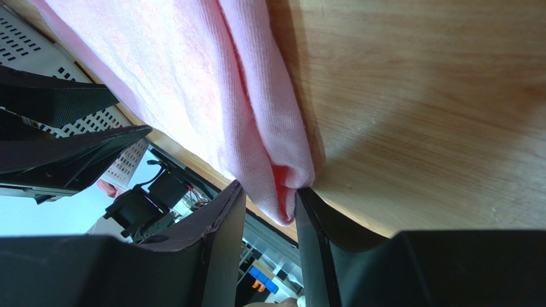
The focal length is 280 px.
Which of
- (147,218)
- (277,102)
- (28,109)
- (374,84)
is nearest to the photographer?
(374,84)

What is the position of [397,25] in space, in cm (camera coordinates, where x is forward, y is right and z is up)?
(5.0, 2.3, 2.3)

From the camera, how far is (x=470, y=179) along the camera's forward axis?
6.7 cm

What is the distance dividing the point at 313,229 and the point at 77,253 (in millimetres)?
62

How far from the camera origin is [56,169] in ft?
0.69

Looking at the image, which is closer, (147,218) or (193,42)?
(193,42)

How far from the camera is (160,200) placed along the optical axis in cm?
51.6

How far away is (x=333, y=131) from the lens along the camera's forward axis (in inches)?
3.55

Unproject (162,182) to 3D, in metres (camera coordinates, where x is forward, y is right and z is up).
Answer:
(0.525, -0.204, -0.057)

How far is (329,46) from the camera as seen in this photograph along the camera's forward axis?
64mm

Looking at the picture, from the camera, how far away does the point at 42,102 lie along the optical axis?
0.21 m

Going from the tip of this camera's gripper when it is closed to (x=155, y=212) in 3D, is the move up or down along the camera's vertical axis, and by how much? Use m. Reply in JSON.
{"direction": "down", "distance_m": 0.091}

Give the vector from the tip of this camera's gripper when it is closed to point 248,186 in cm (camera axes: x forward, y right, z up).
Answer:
(-2.7, -0.9, 0.2)

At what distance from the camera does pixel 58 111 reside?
22.7cm

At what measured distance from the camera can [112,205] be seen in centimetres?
47.6

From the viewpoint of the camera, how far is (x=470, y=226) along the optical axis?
8.1 centimetres

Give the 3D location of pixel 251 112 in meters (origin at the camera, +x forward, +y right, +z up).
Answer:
(0.095, -0.006, 0.014)

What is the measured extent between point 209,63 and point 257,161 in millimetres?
42

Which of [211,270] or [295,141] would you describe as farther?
[295,141]

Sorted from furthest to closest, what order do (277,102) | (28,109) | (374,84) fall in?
(28,109)
(277,102)
(374,84)

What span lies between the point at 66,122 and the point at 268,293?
384.6cm

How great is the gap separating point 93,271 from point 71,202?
0.83 meters

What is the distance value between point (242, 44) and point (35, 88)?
202 millimetres

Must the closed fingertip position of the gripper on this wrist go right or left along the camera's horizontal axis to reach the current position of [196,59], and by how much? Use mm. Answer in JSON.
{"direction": "left", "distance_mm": 25}

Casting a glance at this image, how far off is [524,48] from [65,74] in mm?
439

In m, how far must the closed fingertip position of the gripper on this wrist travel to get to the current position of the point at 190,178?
0.37
